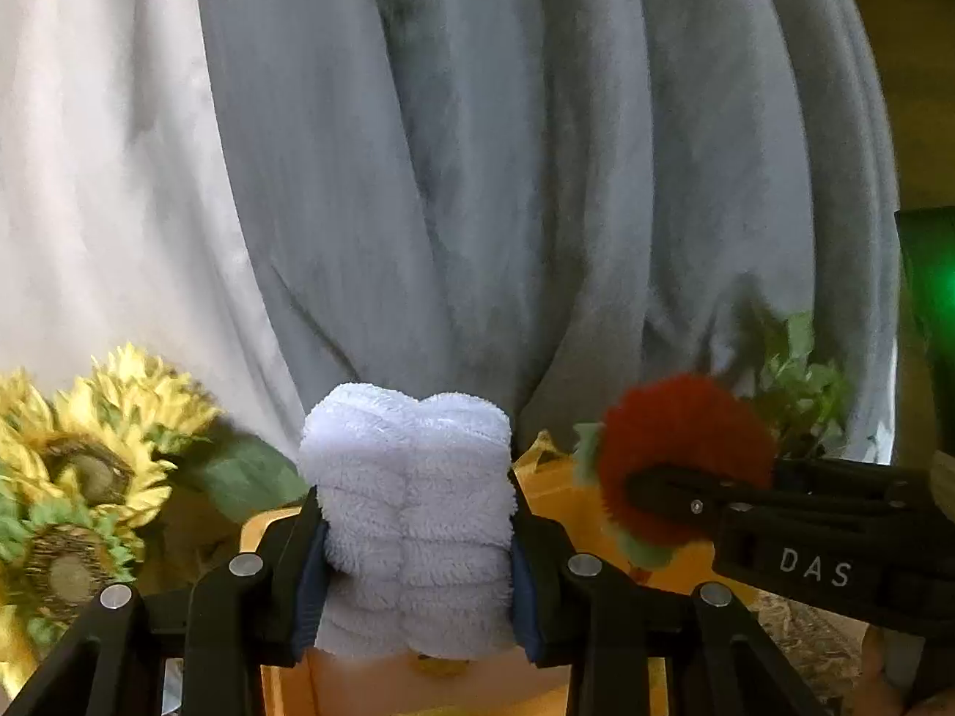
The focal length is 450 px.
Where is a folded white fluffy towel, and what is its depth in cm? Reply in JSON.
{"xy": [413, 506], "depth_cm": 9.1}
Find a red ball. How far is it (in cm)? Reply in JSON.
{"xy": [676, 448], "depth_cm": 14.0}
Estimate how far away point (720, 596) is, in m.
0.06
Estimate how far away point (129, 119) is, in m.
0.23
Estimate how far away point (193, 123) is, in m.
0.31
